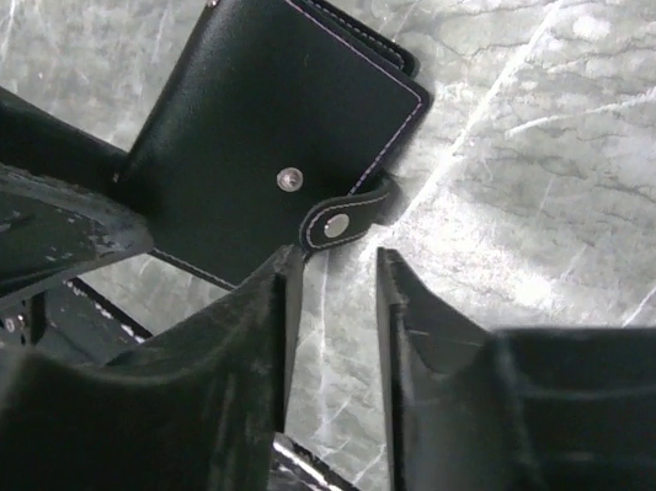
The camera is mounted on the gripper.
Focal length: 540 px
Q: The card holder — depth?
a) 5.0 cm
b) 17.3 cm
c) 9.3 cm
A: b
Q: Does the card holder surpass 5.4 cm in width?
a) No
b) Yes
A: b
